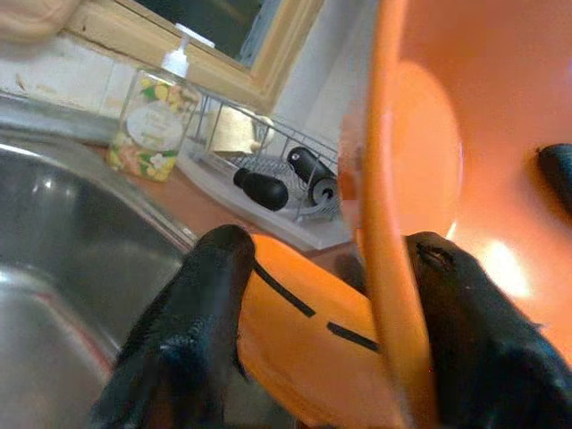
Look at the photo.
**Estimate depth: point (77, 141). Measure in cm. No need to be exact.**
44

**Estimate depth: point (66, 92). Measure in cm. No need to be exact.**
45

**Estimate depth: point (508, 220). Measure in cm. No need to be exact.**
16

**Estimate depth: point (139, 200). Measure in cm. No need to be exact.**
38

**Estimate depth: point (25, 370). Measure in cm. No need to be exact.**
33

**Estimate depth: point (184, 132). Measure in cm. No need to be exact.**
45

